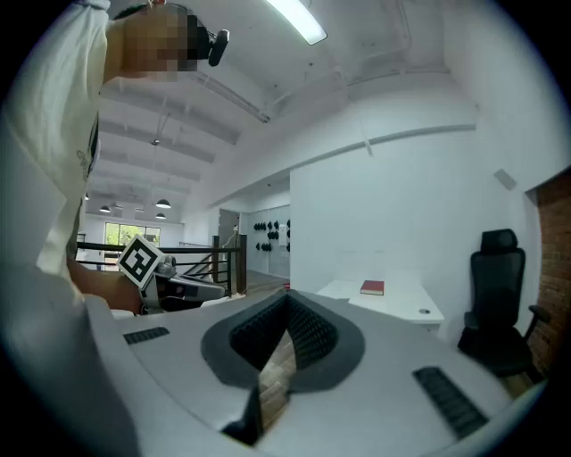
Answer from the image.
As for the surface at (332, 170) and the surface at (164, 183), the farther away is the surface at (164, 183).
The photo places the surface at (175, 154) at a depth of 3.1 meters.
Of the two, the surface at (299, 160) and the surface at (226, 232), the one nearest the camera is the surface at (299, 160).
